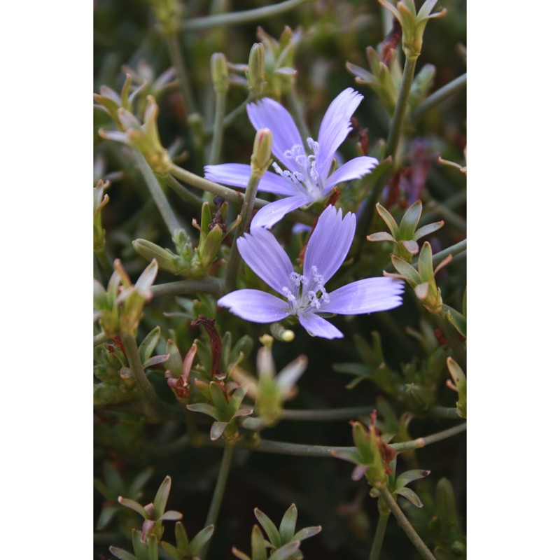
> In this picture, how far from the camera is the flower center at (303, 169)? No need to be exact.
14 cm
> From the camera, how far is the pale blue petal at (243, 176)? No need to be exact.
14 cm
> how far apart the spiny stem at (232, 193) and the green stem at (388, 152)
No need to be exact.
3 cm
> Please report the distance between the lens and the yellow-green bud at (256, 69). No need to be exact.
15 cm
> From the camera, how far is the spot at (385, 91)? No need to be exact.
15 cm
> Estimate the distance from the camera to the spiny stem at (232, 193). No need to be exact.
14 cm
